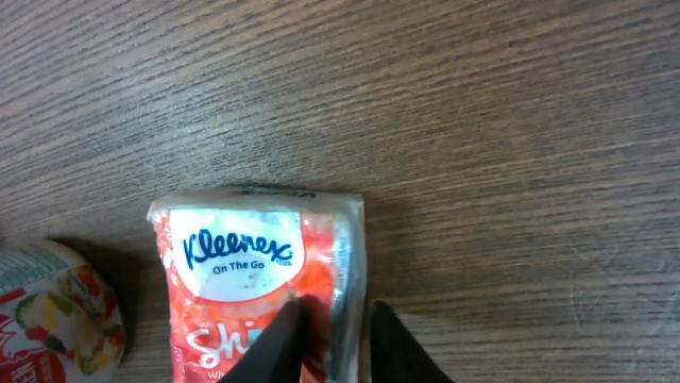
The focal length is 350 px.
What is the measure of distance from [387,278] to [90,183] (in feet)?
0.375

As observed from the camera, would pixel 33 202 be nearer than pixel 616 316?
No

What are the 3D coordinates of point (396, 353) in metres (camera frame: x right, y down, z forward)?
(0.011, 0.031, 0.064)

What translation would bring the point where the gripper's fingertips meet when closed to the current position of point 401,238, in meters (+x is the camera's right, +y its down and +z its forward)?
(0.019, -0.021, 0.004)

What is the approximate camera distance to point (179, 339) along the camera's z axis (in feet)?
0.319

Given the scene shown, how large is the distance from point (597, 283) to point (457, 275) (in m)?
0.034

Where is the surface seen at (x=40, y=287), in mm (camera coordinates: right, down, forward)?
(-97, 32, 112)

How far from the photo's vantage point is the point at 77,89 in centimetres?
12.2

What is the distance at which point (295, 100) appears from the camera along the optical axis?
0.329 feet

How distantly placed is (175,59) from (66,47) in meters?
0.046

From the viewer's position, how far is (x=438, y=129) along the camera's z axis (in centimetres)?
9.1

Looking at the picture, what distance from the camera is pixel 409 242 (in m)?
0.098

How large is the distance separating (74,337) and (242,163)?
0.265 ft

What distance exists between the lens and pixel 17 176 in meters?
0.139

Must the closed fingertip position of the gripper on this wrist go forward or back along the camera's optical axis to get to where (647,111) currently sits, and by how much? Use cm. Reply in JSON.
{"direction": "back", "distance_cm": 1.7}

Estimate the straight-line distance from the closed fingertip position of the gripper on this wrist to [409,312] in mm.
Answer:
23

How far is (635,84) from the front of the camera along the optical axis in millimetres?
77

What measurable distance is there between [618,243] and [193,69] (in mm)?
127

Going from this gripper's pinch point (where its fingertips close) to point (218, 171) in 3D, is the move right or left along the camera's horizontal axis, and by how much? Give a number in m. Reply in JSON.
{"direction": "left", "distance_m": 0.038}

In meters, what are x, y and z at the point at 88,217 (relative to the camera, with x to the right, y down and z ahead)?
(-0.096, 0.010, 0.132)

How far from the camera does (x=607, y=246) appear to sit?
0.084m

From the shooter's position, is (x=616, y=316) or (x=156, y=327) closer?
(x=616, y=316)

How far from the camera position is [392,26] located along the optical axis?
8.9 centimetres

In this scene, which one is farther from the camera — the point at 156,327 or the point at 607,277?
the point at 156,327

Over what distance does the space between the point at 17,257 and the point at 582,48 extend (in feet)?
0.587
